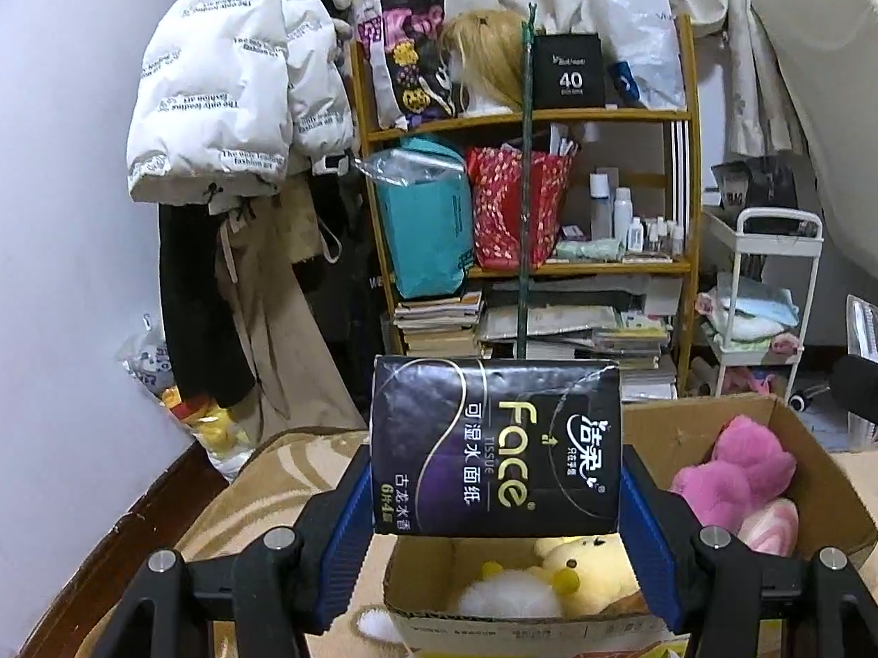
For my lab report, what is the width of the black tissue pack at pixel x=495, y=448?
Options: 10 centimeters | 5 centimeters | 7 centimeters | 15 centimeters

5 centimeters

Estimate the distance that separates the white puffer jacket at pixel x=231, y=83 and the black tissue pack at pixel x=495, y=448.
Options: 39 centimeters | 70 centimeters

70 centimeters

Please give distance of the open cardboard box at pixel x=843, y=514 from the yellow plush at pixel x=587, y=576.
Options: 16 centimeters | 8 centimeters

16 centimeters

What does the black tissue pack at pixel x=495, y=448 measure lengthwise?
Options: 3 centimeters | 12 centimeters | 6 centimeters | 22 centimeters

6 centimeters

From the camera's point of view, which is nearer: the yellow plush at pixel x=587, y=576 or the cluttered wooden shelf at pixel x=543, y=264?
Options: the cluttered wooden shelf | the yellow plush

the yellow plush

nearer the camera? the pink plush at pixel x=740, y=469 or the black tissue pack at pixel x=495, y=448
Options: the pink plush | the black tissue pack

the black tissue pack

Which has the lower depth value, the white puffer jacket at pixel x=231, y=83 or the open cardboard box at pixel x=843, y=514?
Options: the white puffer jacket | the open cardboard box

the open cardboard box

